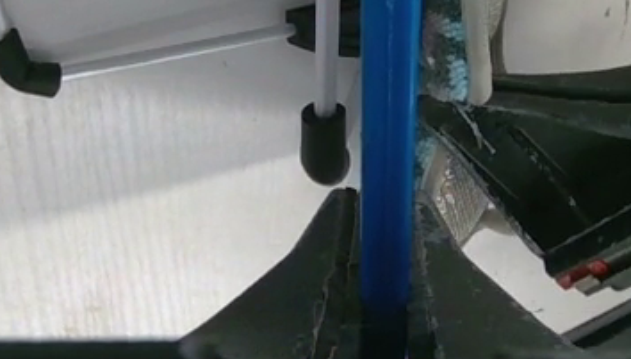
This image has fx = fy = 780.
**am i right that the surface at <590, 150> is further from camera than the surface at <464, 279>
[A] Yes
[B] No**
A

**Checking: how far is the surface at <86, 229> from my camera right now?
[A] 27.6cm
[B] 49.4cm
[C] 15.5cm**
A

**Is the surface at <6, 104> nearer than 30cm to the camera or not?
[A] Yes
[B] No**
A

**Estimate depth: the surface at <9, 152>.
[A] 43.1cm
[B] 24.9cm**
B

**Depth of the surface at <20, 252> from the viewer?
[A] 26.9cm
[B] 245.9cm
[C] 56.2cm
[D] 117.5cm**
A

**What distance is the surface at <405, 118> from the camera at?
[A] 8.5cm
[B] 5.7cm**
A

